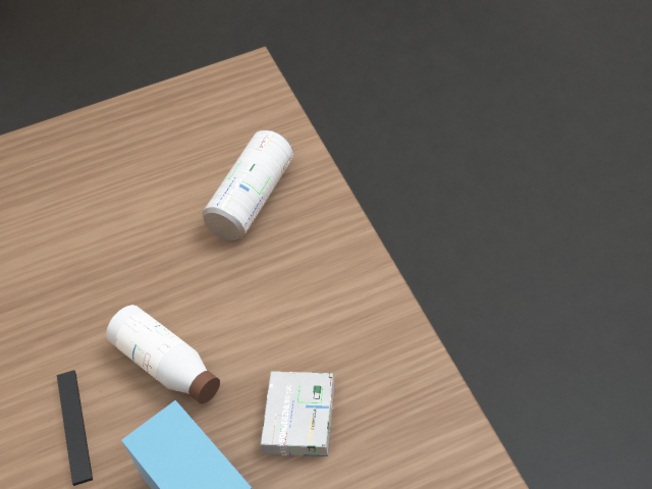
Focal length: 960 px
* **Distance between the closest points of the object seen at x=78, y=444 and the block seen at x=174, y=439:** 46 millimetres
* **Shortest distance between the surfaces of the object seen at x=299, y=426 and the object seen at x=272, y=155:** 179 millimetres
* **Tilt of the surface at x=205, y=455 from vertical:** 90 degrees
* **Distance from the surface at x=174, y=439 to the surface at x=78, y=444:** 137 millimetres
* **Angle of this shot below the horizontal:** 51 degrees
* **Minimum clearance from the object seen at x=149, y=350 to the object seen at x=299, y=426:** 49 millimetres
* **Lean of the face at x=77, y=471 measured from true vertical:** 90 degrees
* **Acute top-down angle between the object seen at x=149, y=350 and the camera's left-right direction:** 41 degrees
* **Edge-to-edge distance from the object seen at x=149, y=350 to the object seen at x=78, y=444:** 45 millimetres
